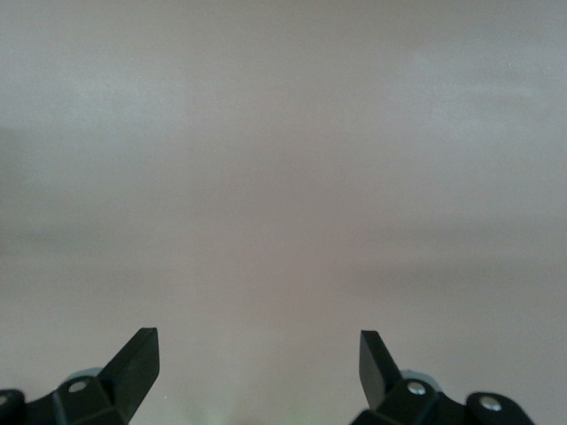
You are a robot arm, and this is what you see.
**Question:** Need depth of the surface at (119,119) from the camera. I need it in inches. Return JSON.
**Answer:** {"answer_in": 21.5}

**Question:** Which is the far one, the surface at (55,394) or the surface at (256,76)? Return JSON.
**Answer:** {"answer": "surface at (256,76)"}

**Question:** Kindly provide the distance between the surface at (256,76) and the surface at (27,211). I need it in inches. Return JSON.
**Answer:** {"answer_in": 17.5}

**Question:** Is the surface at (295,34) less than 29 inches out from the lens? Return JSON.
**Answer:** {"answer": true}

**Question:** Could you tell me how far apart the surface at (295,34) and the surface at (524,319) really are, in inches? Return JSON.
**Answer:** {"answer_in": 24.4}

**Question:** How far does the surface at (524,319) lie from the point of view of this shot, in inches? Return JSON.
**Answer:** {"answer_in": 23.6}

